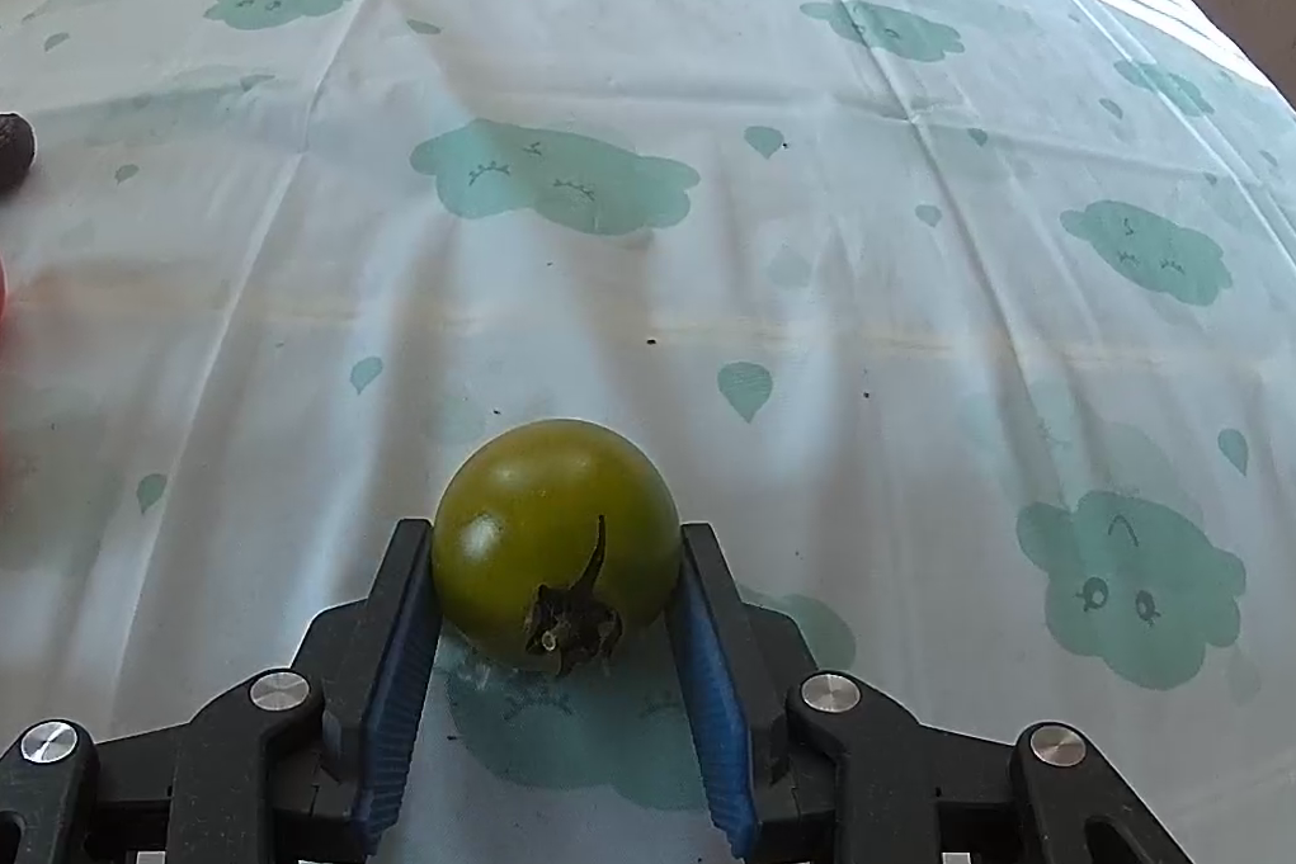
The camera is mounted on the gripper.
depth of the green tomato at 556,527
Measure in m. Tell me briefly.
From where the picture was taken, the green tomato at 556,527 is about 0.099 m away.
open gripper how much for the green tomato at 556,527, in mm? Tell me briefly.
The real-world width of the green tomato at 556,527 is close to 35 mm.
